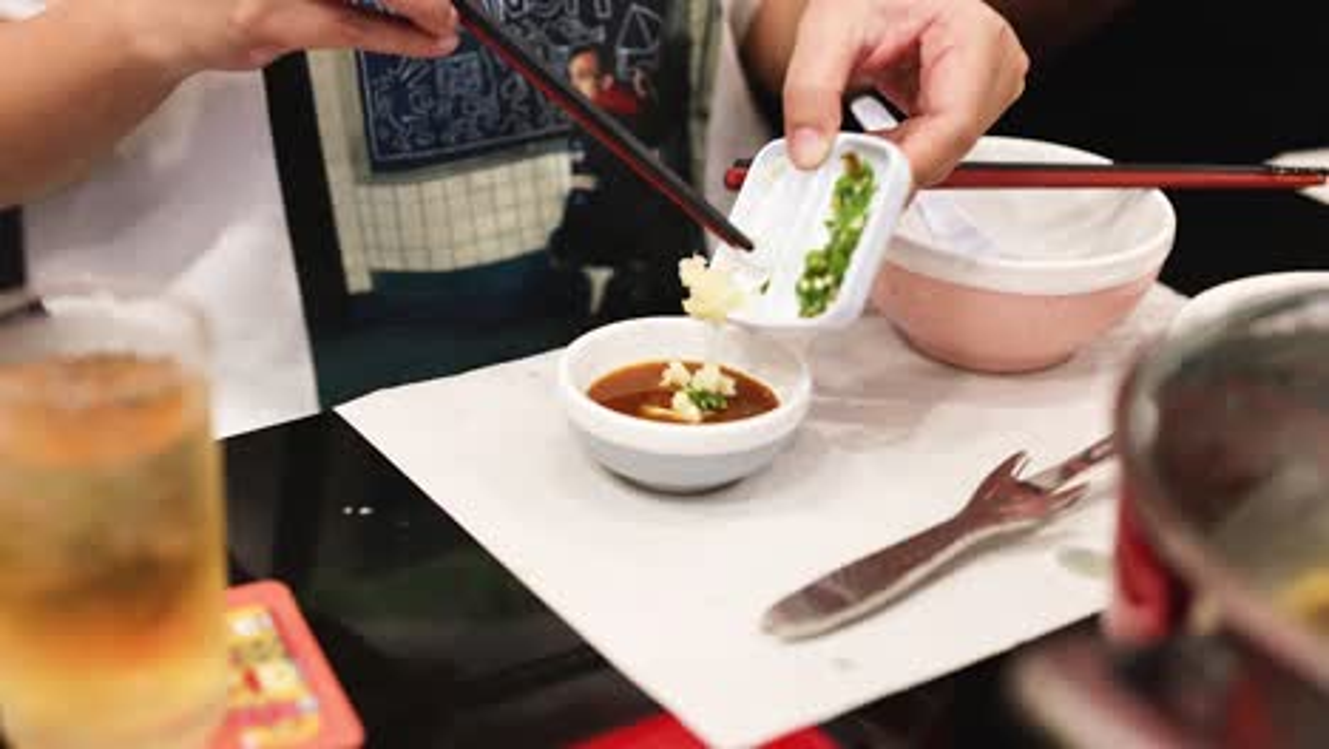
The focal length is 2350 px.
> Any idea how far the spot at 143,148 is from the pink ceramic bowl near 1023,268? [m]
They're about 0.391 m apart.
> Give the depth of the pink ceramic bowl near 1023,268 relative to the camera. [m]
That's 0.927 m.
> depth from camera for the brown sauce in bowl near 660,398
[m]
I'd say 0.886 m.
> How distant is the spot at 819,46 from the pink bowl rim near 1049,268? [m]
The distance is about 0.128 m.
> Estimate how far from the lens the pink bowl rim is. [m]
It's about 0.929 m away.
> Say which is more distant from the camera: the spot at 316,540 or the spot at 143,148.
The spot at 143,148 sits farther back.
> What's the distance to the spot at 819,46 from the camera position? [m]
It's roughly 0.946 m from the lens.
> What's the camera's distance to the spot at 268,506? [m]
The depth is 0.866 m.
